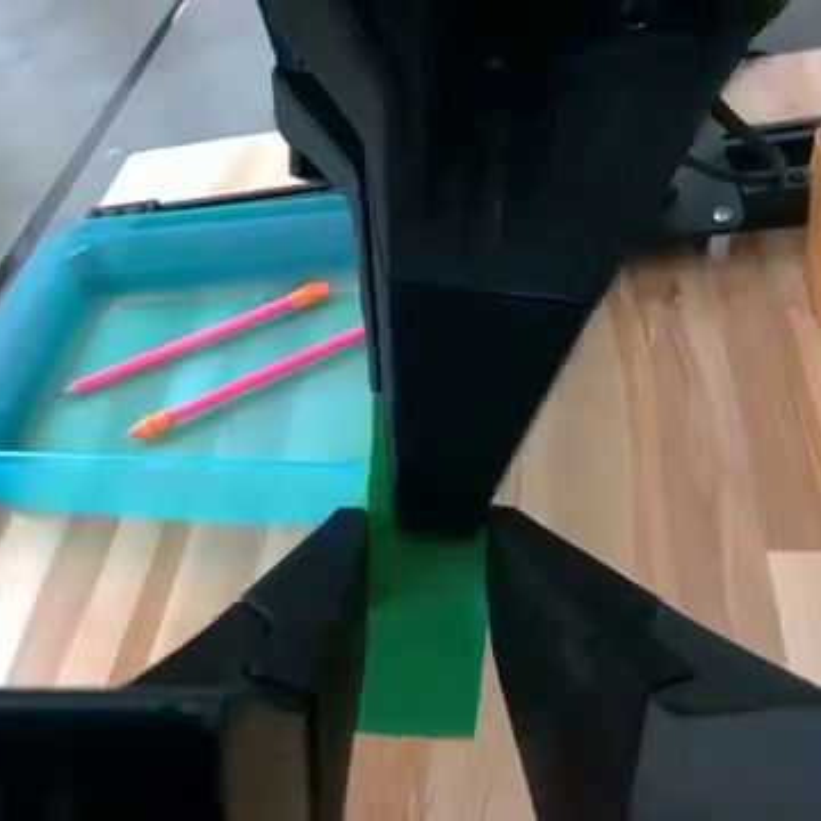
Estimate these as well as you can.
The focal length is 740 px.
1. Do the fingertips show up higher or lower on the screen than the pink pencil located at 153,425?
Lower.
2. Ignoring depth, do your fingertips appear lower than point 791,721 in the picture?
No.
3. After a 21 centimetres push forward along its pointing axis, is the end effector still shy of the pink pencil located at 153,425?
Yes.
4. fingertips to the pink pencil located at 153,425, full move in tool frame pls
Left 13.6 centimetres, then down 9.5 centimetres, then forward 30.3 centimetres.
